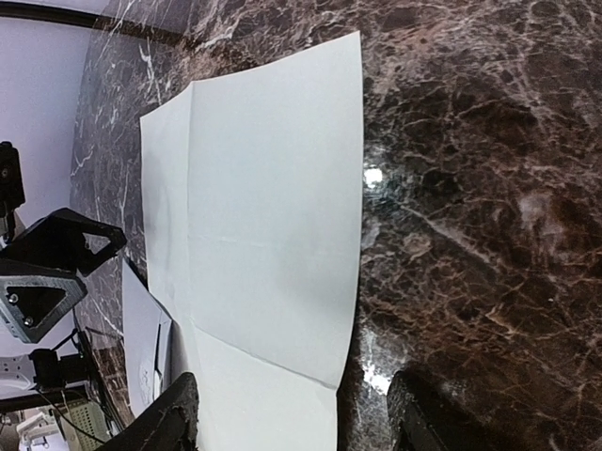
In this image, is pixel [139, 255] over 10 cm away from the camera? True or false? true
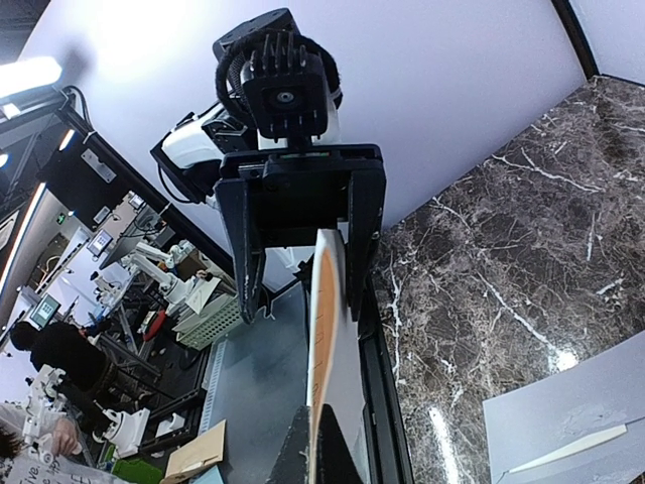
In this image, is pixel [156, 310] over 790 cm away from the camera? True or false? false
